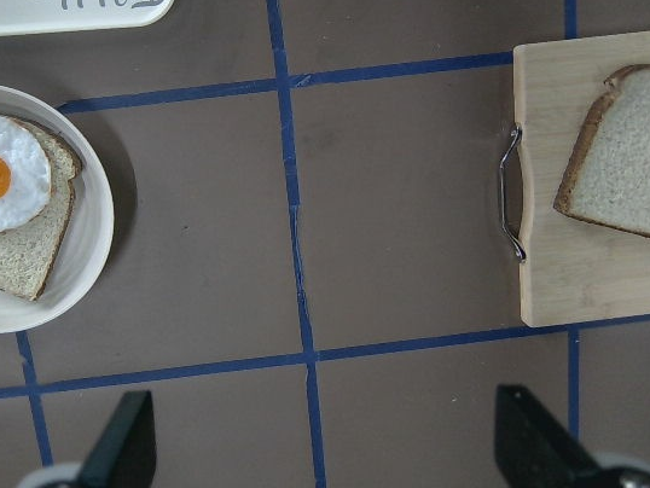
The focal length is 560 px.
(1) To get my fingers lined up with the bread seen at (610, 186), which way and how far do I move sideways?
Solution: Estimate: 25.3 cm right.
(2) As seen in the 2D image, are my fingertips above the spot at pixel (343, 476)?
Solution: Yes.
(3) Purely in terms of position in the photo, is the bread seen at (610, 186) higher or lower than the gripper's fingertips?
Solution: The bread seen at (610, 186) is higher in the photo.
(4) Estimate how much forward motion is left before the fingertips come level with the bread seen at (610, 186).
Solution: 29.7 cm in the pointing direction.
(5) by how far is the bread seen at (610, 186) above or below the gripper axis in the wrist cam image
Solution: Move 3.5 cm up.
